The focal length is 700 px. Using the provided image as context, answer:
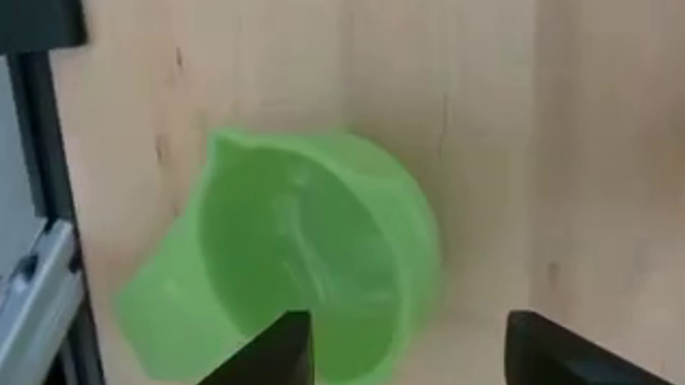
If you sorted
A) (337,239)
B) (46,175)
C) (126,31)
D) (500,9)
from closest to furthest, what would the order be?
(500,9) < (337,239) < (126,31) < (46,175)

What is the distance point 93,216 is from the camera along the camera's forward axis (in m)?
0.23

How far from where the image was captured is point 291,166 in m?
0.16

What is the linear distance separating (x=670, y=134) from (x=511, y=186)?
0.112ft

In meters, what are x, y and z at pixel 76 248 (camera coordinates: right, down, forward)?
(-0.089, 0.019, 0.235)

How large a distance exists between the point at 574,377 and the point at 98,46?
170mm

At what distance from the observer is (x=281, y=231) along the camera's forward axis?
6.75 inches

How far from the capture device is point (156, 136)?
0.20 m

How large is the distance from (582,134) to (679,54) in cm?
2.3

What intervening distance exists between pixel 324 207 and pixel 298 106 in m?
0.03

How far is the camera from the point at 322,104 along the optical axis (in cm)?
17.3

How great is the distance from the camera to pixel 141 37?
19.6cm

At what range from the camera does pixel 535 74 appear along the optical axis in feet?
0.48

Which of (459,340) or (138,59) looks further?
(138,59)

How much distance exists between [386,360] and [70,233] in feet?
0.45

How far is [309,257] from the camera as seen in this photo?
6.80 inches

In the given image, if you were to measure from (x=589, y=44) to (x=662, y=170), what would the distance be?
2.9 centimetres

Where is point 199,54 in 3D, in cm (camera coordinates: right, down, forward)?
(-3.8, -3.6, 18.8)

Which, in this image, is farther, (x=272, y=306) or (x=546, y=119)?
(x=272, y=306)

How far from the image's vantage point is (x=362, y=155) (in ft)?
0.50

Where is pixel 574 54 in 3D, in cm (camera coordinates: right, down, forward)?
(4.7, -2.8, 14.1)

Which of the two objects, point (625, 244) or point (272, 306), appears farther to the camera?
point (272, 306)

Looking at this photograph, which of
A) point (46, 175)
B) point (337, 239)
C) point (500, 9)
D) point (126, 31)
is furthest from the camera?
point (46, 175)
